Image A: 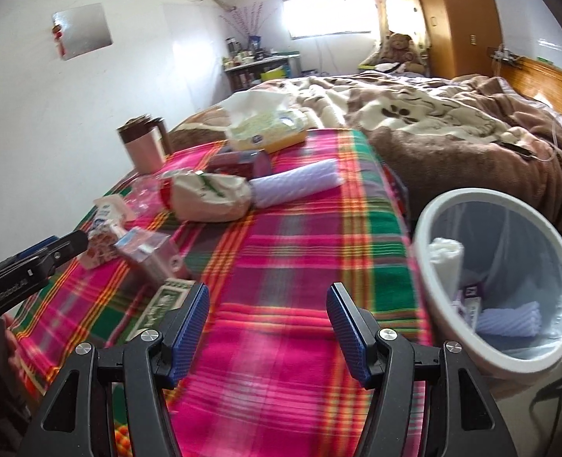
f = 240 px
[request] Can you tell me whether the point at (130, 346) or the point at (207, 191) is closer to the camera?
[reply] the point at (130, 346)
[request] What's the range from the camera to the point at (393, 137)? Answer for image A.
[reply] roughly 529 mm
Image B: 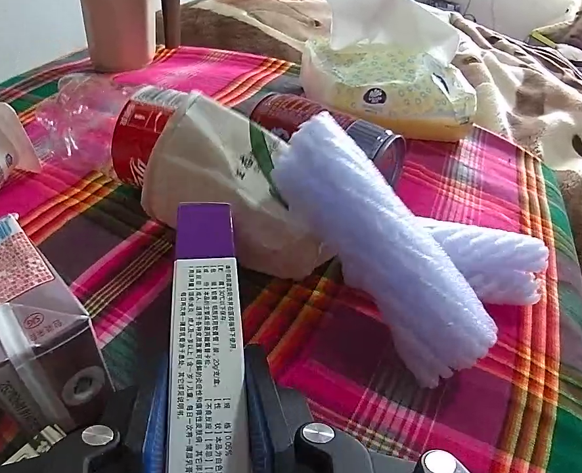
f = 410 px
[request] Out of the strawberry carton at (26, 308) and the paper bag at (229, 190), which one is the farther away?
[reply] the paper bag
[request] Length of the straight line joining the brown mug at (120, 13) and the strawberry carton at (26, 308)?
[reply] roughly 366 mm
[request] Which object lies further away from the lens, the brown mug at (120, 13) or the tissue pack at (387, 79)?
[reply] the brown mug
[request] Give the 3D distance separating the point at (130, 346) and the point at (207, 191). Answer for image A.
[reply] roughly 214 mm
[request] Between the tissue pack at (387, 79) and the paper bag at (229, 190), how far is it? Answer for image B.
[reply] roughly 189 mm
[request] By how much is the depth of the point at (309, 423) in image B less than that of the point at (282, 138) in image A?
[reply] 310 mm
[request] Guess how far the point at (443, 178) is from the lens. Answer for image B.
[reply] roughly 277 mm
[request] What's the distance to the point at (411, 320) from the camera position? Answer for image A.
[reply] roughly 149 mm
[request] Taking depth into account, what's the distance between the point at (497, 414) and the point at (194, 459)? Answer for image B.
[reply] roughly 132 mm
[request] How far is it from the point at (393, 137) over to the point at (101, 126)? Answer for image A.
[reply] roughly 1469 mm
